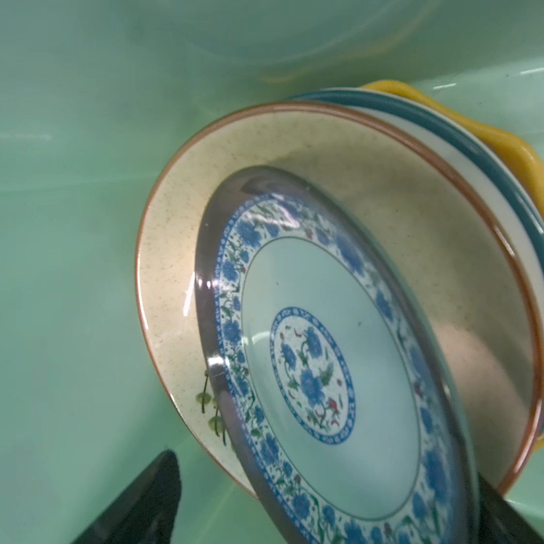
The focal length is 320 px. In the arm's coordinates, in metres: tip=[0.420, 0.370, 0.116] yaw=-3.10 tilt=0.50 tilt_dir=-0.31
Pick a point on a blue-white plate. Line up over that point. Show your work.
Blue-white plate: at (316, 381)
Where the gripper would land: (342, 394)
Error right in the image ≈ -0.015 m
Error up in the image ≈ -0.003 m
Image right, in the arm's axes = (cos(yaw), sin(yaw)) = (cos(-3.10), sin(-3.10)) = (-0.999, -0.042)
Image up, in the arm's axes = (-sin(yaw), cos(yaw)) = (0.042, -0.999)
Move = error right × image right + error up × image up = -0.015 × (-0.999, -0.042) + (-0.003) × (0.042, -0.999) = (0.015, 0.004) m
Goal = tip + move = (0.420, 0.370) + (0.015, 0.004) = (0.435, 0.374) m
Length of the move = √(0.015² + 0.004²) = 0.016 m
Lined up to begin with (within 0.02 m)? 0.016 < 0.02, so yes
